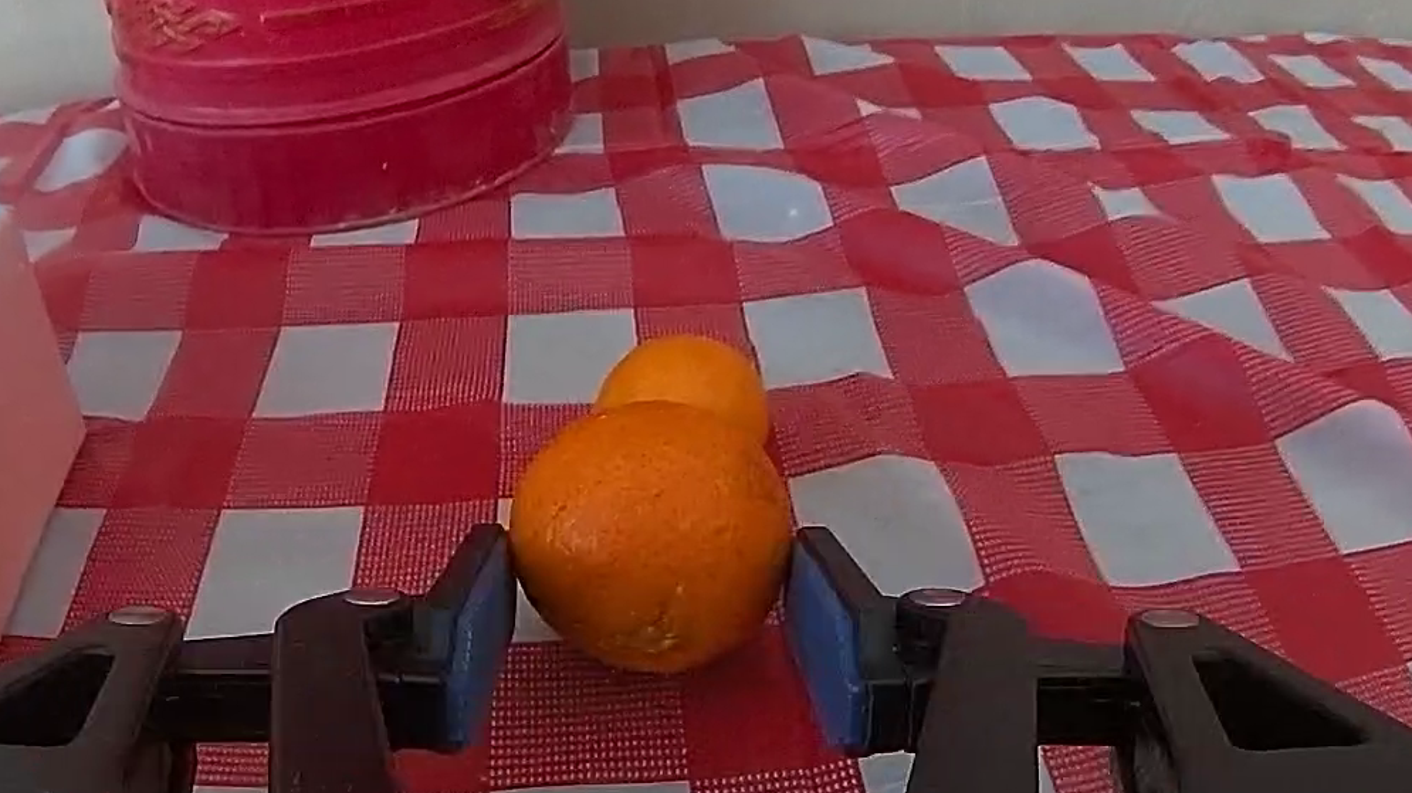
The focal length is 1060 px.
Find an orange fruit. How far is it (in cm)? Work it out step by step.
Position in the image: (650, 517)
Endpoints: (511, 536), (789, 536)
Apparent size = 789 - 511 = 278 px
Physical size ≈ 3.8 cm
Depth = focal length × physical size / apparent size = 1060 × 3.8 / 278 = 14.5 cm
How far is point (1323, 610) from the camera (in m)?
0.165
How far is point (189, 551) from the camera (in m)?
0.188
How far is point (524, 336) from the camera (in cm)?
24.6
